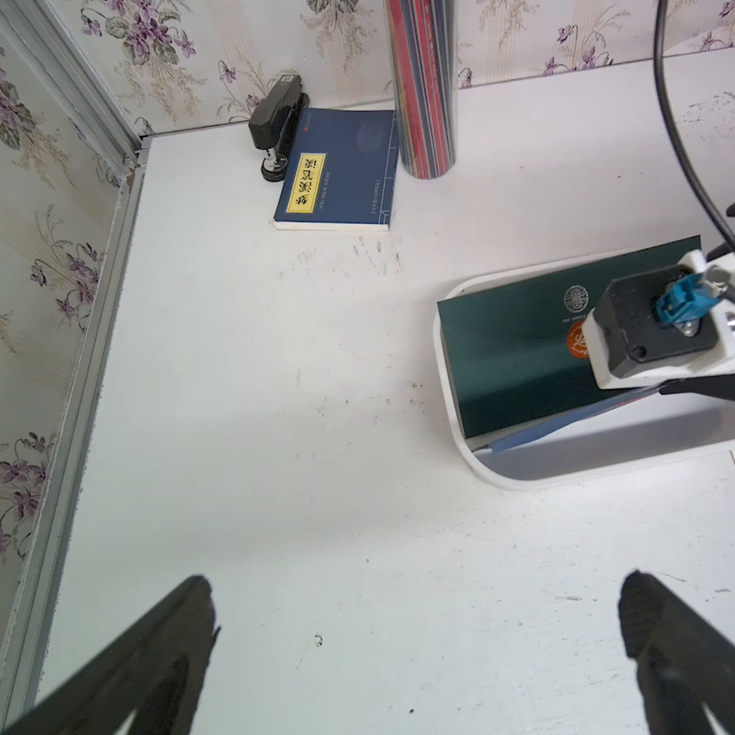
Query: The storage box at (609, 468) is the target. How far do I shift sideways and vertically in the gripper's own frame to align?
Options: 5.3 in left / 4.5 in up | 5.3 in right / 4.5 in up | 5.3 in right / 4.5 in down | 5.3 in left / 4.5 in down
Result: 5.3 in right / 4.5 in down
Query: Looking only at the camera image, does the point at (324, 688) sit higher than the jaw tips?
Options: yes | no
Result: no
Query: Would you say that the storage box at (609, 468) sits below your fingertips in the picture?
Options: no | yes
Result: no
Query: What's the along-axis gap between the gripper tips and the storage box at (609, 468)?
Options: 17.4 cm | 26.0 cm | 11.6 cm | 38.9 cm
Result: 17.4 cm
